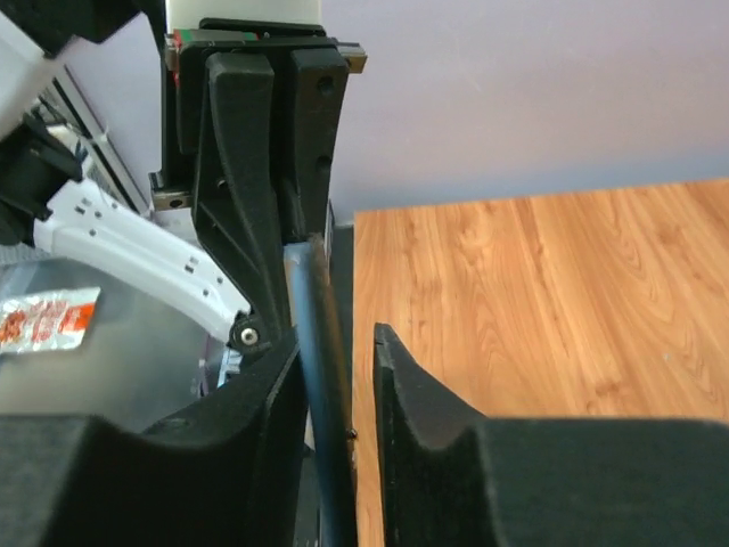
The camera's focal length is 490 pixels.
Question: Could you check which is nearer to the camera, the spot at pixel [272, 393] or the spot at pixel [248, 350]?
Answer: The spot at pixel [272, 393].

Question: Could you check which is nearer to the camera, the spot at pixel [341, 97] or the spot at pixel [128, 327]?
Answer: The spot at pixel [341, 97].

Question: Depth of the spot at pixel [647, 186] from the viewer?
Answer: 0.724 meters.

